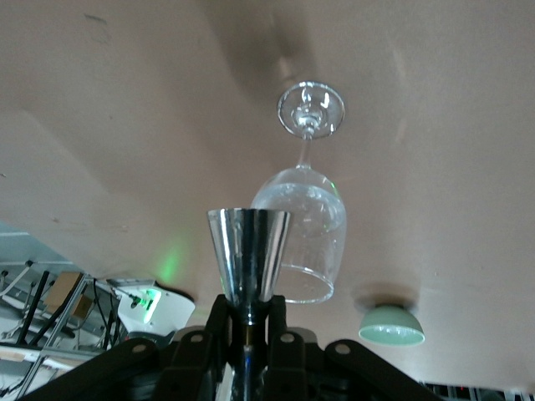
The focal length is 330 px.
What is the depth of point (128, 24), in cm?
29.5
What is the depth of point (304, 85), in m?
0.315
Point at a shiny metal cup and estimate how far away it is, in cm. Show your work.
Location: (247, 236)
Edges: (248, 209), (248, 324)
Size in the image = 324 − 209 = 115 px
Actual size ≈ 5.2 cm
Distance = focal length × actual size ÷ size in the image = 330 × 5.2 ÷ 115 = 14.9 cm
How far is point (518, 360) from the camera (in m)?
0.846
